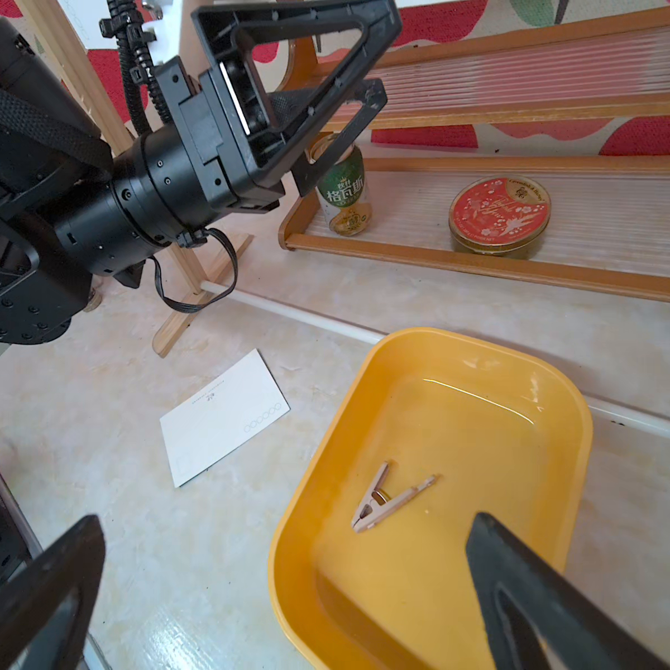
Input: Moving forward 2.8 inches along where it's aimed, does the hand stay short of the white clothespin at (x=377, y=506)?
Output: Yes.
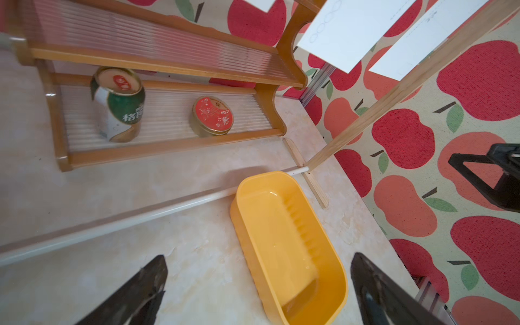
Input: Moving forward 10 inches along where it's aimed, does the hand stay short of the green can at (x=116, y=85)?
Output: No.
